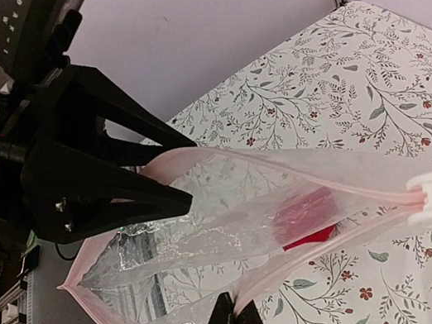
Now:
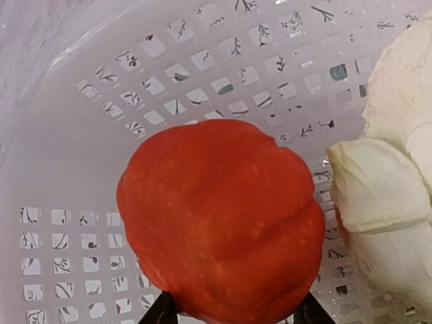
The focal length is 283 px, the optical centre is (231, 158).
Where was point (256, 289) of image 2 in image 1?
out of view
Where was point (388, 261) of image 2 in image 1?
out of view
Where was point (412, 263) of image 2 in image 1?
out of view
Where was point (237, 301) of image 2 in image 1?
out of view
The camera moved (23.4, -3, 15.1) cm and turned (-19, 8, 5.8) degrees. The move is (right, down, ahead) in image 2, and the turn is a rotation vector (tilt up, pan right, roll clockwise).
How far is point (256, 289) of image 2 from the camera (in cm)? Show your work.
Match in image 1: out of view, so can't triangulate
Estimated depth ≈ 7.2 cm
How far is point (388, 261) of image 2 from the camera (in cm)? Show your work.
Match in image 1: out of view, so can't triangulate
Estimated depth ≈ 7.2 cm
